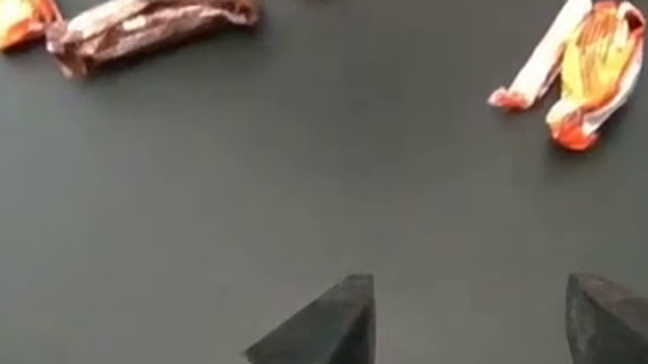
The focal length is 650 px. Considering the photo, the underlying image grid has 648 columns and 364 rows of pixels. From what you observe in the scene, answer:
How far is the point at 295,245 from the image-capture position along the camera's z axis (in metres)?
0.273

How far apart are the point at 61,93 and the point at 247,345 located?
6.38 inches

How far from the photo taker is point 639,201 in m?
0.255

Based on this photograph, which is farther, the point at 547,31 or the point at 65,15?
the point at 65,15

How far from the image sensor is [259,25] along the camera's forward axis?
0.333m

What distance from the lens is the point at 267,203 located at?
285mm

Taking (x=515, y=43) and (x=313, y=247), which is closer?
(x=313, y=247)

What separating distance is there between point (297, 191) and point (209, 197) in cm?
3.9

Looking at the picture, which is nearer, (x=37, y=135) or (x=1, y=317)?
(x=1, y=317)

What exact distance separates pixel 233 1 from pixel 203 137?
2.74 inches

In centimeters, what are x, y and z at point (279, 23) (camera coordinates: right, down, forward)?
(-2.1, -7.9, 33.2)

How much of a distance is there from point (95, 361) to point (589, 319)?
22.2cm

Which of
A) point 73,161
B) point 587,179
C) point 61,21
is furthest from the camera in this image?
point 61,21

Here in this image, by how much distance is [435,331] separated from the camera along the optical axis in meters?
0.246

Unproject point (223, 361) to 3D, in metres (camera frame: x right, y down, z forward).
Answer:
(-0.038, 0.069, 0.255)

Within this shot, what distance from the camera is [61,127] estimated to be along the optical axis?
0.323 metres

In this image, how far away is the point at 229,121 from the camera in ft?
1.011

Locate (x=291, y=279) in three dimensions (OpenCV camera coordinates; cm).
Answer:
(-1.2, 3.9, 26.7)

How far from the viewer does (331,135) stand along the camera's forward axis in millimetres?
295

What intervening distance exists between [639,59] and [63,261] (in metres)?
0.260

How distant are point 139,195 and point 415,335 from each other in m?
0.137

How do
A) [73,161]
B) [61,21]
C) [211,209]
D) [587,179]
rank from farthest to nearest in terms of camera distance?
[61,21] → [73,161] → [211,209] → [587,179]

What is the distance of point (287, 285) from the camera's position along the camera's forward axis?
266 mm
